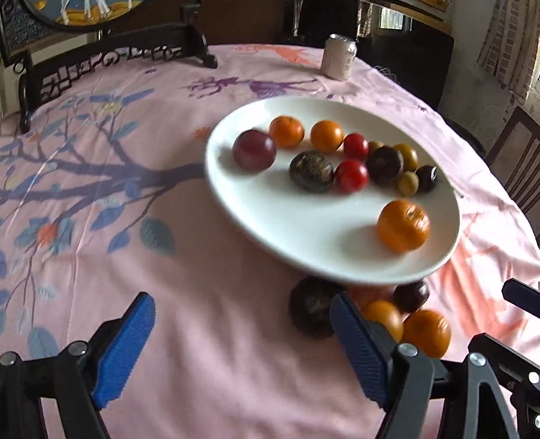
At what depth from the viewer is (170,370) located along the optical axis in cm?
13.7

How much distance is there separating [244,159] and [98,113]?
26.1 centimetres

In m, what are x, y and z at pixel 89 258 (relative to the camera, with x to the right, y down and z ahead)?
(-0.141, 0.031, 0.175)

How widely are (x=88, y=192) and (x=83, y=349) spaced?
208 millimetres

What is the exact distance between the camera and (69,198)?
0.692ft

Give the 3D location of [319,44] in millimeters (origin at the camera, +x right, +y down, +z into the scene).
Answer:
(640, -2077, 2686)

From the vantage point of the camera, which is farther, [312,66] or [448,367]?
[312,66]

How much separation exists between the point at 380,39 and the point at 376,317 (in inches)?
104.48

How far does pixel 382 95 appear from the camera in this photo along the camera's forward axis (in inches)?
18.07

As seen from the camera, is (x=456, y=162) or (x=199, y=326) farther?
(x=456, y=162)

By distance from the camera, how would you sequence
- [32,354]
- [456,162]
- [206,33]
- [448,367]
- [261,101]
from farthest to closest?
[206,33]
[456,162]
[261,101]
[32,354]
[448,367]

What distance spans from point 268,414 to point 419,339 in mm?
103

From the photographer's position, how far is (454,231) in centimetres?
20.2

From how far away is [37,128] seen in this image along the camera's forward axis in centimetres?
29.4

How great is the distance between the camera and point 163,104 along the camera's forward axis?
32.8 cm

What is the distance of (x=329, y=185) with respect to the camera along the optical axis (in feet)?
0.782

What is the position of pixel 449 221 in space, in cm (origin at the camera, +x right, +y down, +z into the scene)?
(17.4, 0.1, 21.8)

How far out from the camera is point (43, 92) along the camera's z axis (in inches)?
12.73

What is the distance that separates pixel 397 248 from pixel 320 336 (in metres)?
0.096

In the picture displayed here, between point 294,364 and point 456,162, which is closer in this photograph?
point 294,364

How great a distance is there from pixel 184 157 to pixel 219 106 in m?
0.116

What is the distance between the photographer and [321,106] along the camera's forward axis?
0.320 metres

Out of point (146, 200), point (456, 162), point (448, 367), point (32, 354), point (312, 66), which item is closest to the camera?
point (448, 367)
